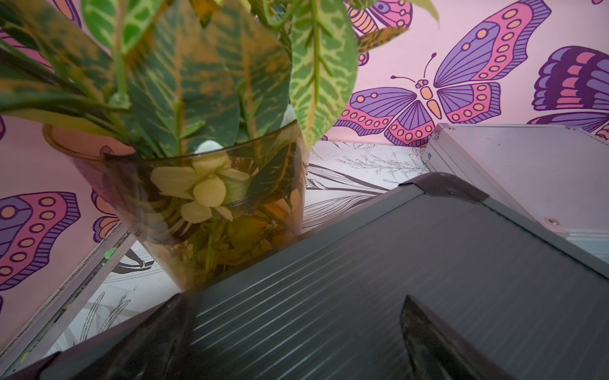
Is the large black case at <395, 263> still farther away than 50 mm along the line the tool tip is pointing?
No

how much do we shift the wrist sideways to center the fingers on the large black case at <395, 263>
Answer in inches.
2.3 in to the right

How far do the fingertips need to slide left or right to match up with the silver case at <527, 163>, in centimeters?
29.0 cm to the right

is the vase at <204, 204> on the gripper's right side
No

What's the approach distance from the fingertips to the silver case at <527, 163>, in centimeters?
Roughly 18.6 cm

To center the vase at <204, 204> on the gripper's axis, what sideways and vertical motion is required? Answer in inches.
1.9 in to the left; 1.1 in up

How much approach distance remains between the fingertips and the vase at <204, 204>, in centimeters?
Roughly 3.6 cm

